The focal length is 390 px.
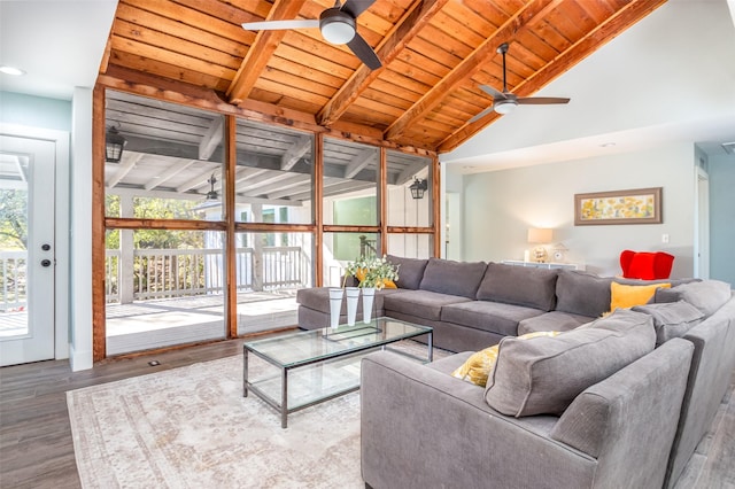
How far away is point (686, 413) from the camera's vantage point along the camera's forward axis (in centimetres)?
159

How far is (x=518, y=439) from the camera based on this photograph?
3.73ft

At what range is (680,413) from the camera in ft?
5.16

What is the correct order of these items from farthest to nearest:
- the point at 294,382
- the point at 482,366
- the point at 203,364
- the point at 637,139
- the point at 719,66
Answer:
1. the point at 637,139
2. the point at 719,66
3. the point at 203,364
4. the point at 294,382
5. the point at 482,366

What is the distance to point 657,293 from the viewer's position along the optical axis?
2.66 metres

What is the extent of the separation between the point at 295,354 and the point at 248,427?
51 cm

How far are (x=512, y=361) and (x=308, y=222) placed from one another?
4227mm

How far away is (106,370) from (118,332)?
3.37 ft

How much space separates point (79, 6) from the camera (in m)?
2.25

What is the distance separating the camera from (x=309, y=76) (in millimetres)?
4457

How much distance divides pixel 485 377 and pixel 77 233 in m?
3.59

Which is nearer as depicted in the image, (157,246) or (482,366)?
(482,366)

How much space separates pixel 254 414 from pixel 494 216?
618cm

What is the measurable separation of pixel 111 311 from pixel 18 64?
7.98ft

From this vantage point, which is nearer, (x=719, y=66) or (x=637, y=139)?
(x=719, y=66)

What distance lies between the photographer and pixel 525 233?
278 inches

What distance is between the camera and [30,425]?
7.78 feet

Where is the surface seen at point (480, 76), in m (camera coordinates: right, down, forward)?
(1.53, -2.27, 5.21)

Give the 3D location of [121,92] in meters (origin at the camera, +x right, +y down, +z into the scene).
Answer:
(-2.38, -1.47, 3.72)

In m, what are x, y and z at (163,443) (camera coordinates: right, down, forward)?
(-1.13, 1.11, 2.14)

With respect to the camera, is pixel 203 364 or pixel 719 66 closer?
pixel 203 364

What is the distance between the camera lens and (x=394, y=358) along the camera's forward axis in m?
1.61

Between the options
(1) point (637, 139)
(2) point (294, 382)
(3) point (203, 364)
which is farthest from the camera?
(1) point (637, 139)
